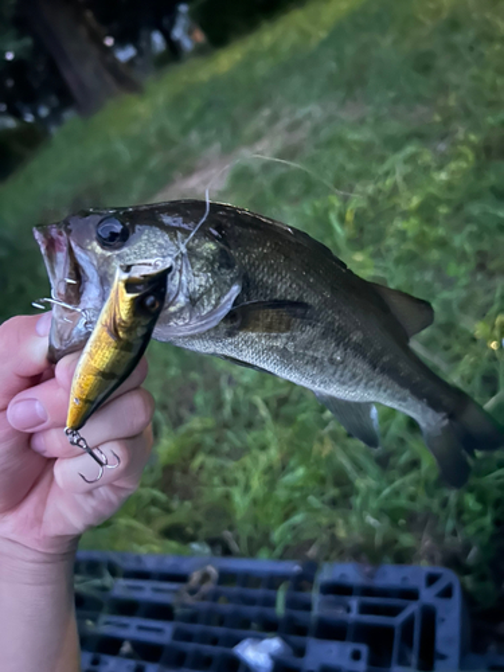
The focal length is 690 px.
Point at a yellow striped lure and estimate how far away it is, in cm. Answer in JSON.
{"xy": [113, 348], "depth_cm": 21.5}
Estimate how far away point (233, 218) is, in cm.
24.3
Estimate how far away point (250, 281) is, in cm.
24.9
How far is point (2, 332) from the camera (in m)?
0.285
